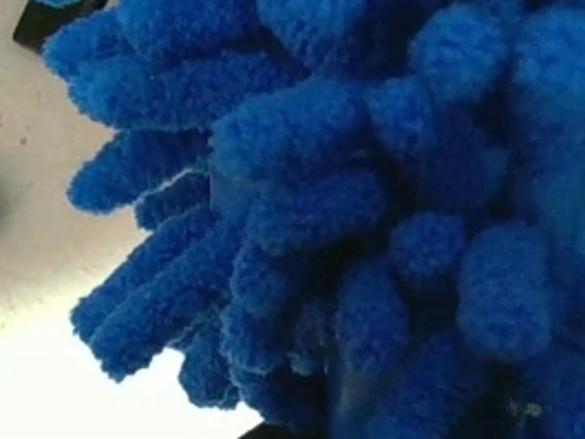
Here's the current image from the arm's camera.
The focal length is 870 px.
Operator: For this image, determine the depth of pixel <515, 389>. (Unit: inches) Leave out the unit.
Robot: 3.5
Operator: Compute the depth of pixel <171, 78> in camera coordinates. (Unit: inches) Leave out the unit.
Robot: 3.9
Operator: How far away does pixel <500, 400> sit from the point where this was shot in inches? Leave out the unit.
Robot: 3.6
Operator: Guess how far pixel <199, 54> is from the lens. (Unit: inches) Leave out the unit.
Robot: 3.9
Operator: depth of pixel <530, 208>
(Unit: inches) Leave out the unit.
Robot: 3.3
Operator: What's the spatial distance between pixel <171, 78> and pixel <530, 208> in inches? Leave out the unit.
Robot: 1.7
